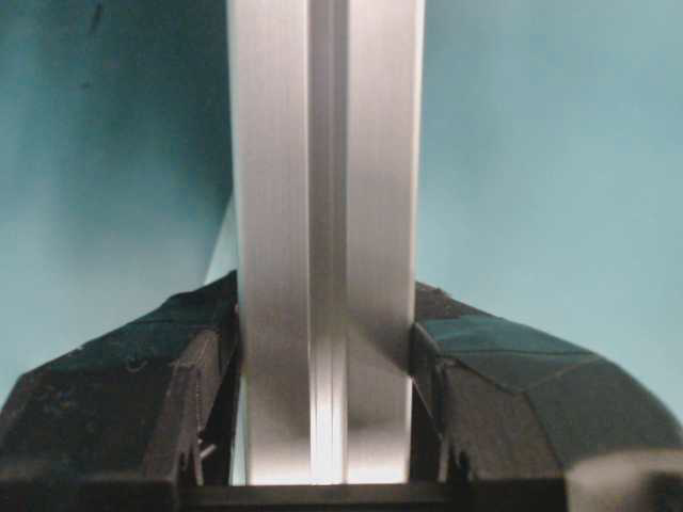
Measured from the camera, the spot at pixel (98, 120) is 178mm away.
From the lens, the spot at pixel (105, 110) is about 178mm away.
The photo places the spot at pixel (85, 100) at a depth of 177mm.
